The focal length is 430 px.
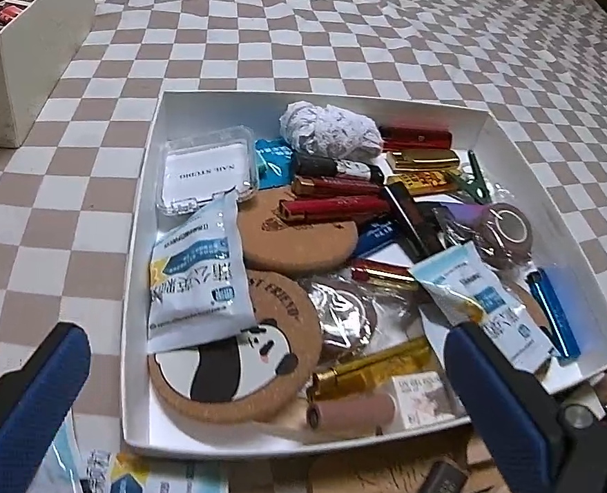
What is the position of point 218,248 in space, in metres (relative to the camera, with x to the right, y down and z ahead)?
(-0.048, 0.001, 0.237)

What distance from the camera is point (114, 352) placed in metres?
0.23

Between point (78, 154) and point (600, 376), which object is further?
point (78, 154)

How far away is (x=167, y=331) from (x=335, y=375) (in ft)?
0.31

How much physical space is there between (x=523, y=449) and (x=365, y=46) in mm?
533

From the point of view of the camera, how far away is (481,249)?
0.29 meters

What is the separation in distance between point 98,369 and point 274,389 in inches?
4.05

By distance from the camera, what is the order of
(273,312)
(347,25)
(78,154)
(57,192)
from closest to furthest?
1. (273,312)
2. (57,192)
3. (78,154)
4. (347,25)

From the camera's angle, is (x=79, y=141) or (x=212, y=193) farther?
(x=79, y=141)

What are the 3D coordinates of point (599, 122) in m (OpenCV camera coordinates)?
(0.482, -0.182, 0.541)

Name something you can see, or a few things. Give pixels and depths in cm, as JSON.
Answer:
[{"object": "brown-and-white checked bedcover", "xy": [337, 23], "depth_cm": 54.2}]

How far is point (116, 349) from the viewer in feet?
0.74

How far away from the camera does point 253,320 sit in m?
0.21

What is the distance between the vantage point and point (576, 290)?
0.28 meters

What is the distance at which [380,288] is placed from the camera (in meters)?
0.26

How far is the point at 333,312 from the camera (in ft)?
0.79

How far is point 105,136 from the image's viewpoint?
33.8 cm

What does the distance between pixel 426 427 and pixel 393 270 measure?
0.377ft
